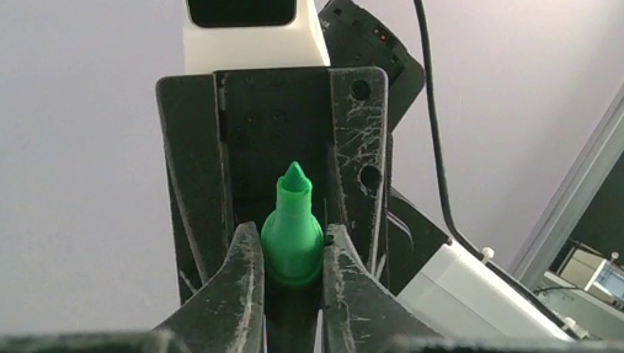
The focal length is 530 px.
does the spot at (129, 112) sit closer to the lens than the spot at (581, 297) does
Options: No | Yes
Yes
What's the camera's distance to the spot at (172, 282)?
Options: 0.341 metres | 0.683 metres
0.683 metres
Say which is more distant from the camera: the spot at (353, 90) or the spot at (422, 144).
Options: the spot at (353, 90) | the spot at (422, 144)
the spot at (422, 144)
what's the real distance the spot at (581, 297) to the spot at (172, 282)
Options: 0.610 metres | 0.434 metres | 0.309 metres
0.610 metres
